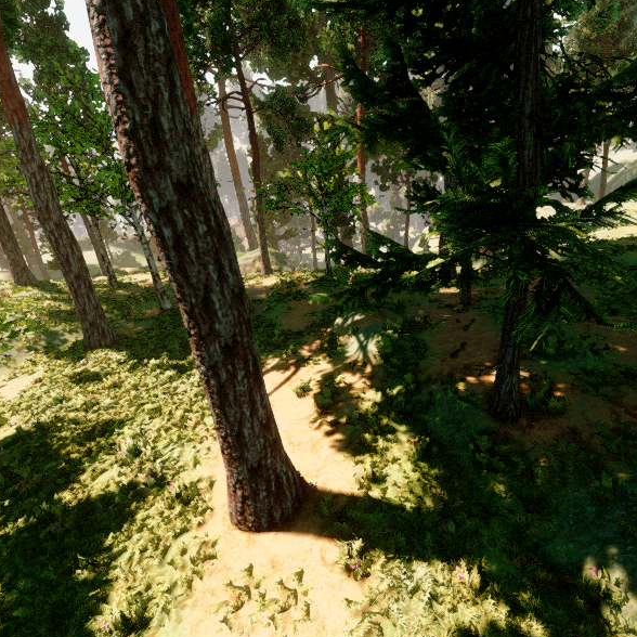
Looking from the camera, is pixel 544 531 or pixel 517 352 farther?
pixel 517 352

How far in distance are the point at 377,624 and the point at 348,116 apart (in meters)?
38.3

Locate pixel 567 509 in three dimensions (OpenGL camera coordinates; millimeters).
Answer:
(3695, -2844, -5028)

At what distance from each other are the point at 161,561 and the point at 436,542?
4.48 meters

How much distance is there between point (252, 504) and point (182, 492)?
1825mm

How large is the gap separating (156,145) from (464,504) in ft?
22.3

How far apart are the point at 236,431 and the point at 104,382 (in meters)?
9.32

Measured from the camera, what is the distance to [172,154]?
13.6 ft

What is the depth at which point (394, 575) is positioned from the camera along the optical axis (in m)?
4.75

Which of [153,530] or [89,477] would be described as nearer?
[153,530]

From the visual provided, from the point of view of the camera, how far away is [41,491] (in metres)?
7.92

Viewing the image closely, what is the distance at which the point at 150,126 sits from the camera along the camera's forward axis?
3982 millimetres

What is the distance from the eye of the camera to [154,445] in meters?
8.76

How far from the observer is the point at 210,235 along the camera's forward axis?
4528 mm

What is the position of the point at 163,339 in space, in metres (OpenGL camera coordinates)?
(-7.09, -0.98, -15.99)

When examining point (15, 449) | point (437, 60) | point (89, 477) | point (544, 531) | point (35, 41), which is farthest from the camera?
point (35, 41)

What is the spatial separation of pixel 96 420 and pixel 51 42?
26.4 meters

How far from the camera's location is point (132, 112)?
392 cm

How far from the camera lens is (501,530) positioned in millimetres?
5161

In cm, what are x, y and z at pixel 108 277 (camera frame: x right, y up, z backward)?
(-1466, 282, -2466)

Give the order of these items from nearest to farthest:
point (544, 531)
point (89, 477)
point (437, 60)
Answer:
1. point (544, 531)
2. point (437, 60)
3. point (89, 477)

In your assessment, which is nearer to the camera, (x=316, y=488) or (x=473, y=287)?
(x=316, y=488)

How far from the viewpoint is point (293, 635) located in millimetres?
4392
